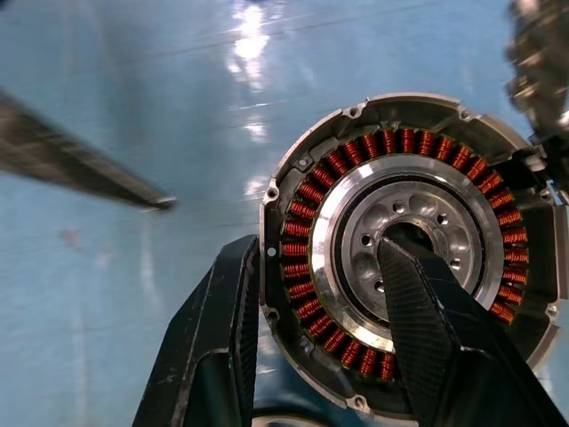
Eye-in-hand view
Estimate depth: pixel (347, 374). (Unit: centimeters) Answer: 9.8
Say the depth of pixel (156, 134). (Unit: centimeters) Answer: 16.0
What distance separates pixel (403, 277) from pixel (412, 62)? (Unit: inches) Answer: 4.6
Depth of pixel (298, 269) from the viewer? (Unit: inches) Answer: 4.0
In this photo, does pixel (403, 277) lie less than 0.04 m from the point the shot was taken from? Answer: no
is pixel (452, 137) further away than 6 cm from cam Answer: yes
